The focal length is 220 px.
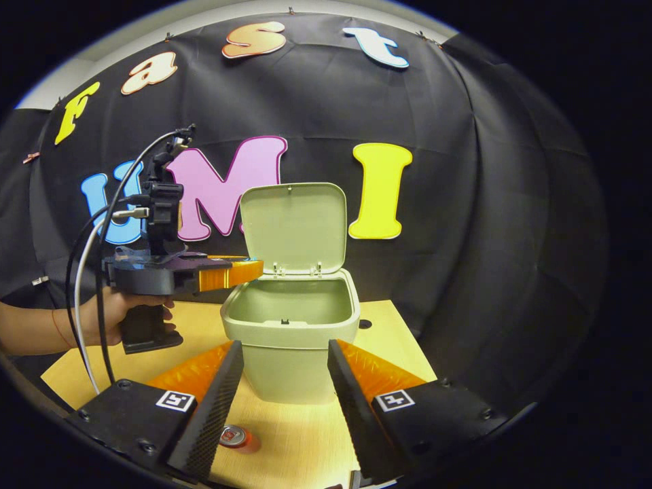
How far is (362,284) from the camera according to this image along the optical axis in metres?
0.683

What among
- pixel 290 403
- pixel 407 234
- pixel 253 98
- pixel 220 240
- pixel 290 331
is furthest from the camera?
pixel 407 234

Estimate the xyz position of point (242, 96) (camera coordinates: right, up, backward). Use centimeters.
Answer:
(-18.8, 44.0, -41.0)

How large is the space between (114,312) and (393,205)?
0.620 m

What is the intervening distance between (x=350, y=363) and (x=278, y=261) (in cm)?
33.6

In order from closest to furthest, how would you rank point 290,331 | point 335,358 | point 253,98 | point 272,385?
point 335,358
point 290,331
point 272,385
point 253,98

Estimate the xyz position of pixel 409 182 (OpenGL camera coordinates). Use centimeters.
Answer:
(23.5, 19.1, -55.0)

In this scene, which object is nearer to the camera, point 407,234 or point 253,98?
point 253,98

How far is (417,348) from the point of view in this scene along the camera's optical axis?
1.548ft

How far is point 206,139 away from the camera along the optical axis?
44.1cm

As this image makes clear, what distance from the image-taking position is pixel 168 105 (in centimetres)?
36.8

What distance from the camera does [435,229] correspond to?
623mm

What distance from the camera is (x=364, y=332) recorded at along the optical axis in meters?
0.558

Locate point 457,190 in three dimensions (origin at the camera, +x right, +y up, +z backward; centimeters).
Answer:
(42.1, 19.0, -57.5)

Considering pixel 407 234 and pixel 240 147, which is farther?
pixel 407 234

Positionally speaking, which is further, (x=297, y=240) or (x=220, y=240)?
(x=220, y=240)

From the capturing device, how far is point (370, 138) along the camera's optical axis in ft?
1.618

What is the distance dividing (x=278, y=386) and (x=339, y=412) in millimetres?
157

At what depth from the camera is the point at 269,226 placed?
395 mm

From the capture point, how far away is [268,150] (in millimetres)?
478

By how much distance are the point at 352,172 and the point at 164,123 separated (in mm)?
550

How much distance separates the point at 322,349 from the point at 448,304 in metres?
0.625

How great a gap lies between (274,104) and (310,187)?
12.27 inches
